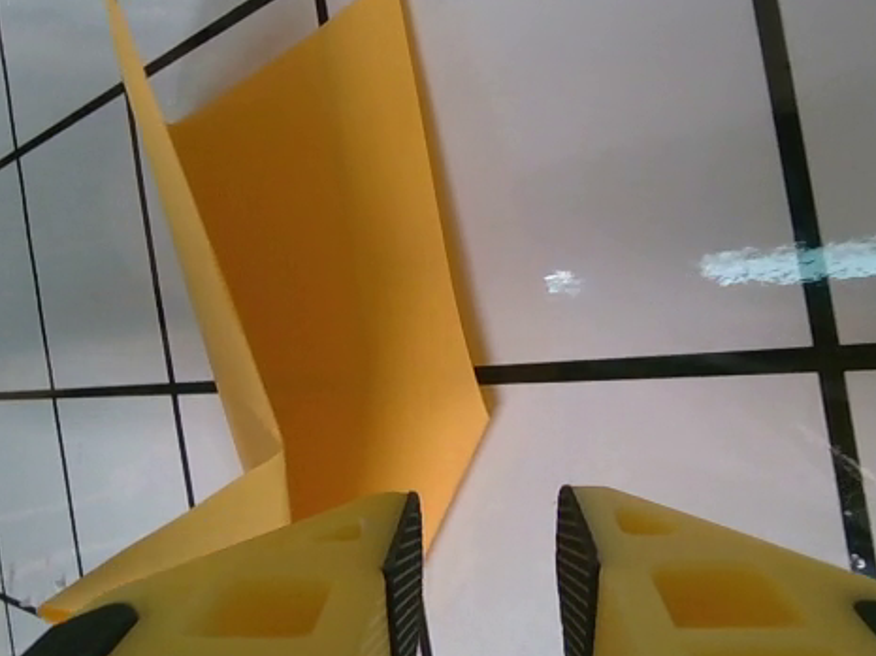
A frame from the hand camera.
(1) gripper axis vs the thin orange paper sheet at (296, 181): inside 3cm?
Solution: No.
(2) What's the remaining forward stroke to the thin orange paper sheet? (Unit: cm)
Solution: 10.9cm.
